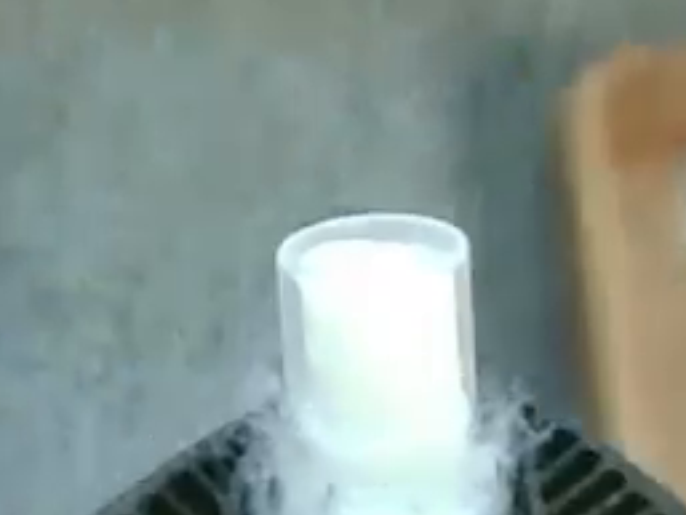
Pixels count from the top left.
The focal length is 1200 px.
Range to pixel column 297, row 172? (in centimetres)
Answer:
30.4
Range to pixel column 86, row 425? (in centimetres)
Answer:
29.0
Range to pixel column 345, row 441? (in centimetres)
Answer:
11.9
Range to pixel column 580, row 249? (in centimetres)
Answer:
27.4
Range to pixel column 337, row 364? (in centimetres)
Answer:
11.7
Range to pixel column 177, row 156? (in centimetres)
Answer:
30.6
